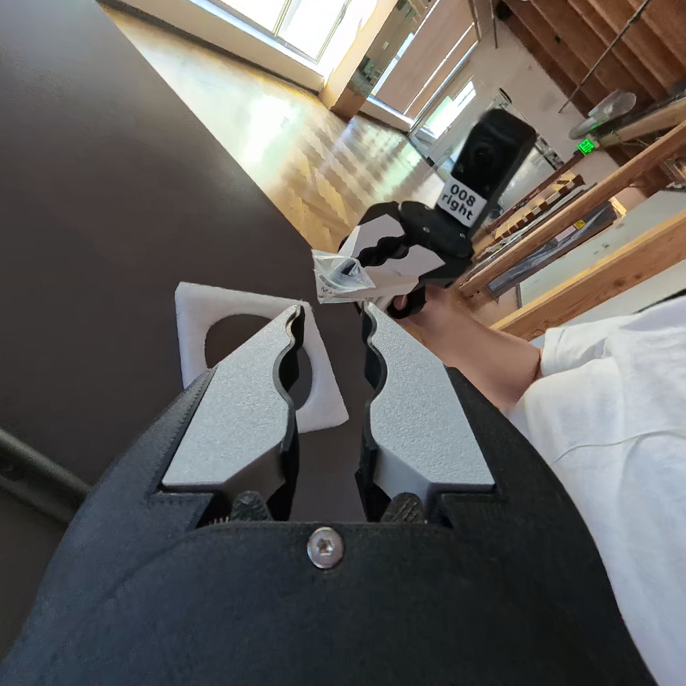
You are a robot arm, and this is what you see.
distance camera the spot at column 561, row 280
Answer in millimeters. Reply in plain English.
Answer:
Maybe 4963 millimeters.
So how far away from us is the spot at column 622, row 481 in this picture? Answer in millimeters. Reply in plain English.
Answer:
Around 200 millimeters.
Depth of the spot at column 304, row 214 from the viewer? Answer in millimeters. Reply in plain English.
Answer:
I'd say 2661 millimeters.
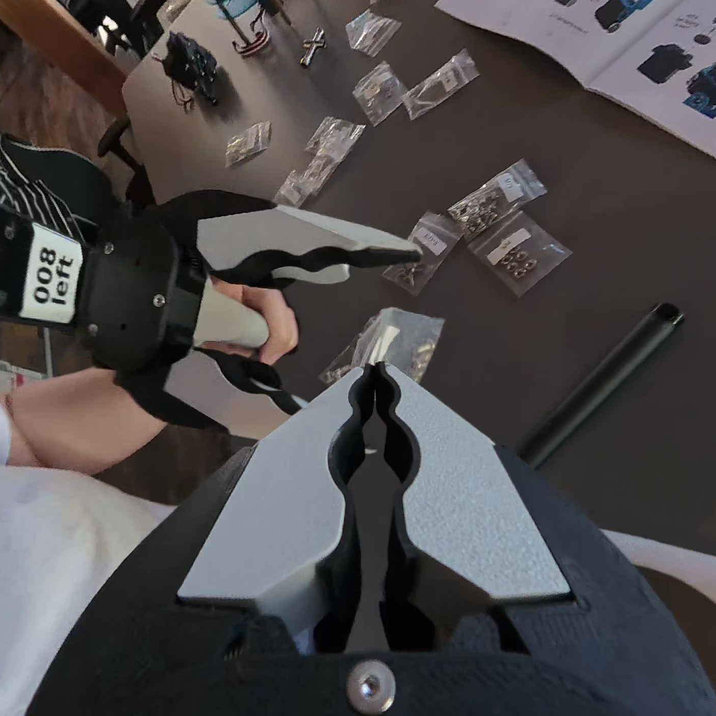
distance camera the spot at column 0, row 281
Answer in millimeters. Reply in plain English.
Answer:
Maybe 169 millimeters.
So how far away from us is the spot at column 308, row 522 in this picture? Answer in millimeters. Reply in plain English.
Answer:
Around 74 millimeters.
Depth of the spot at column 606, row 505 from the viewer? Answer in millimeters. Reply in plain English.
Answer:
I'd say 200 millimeters.
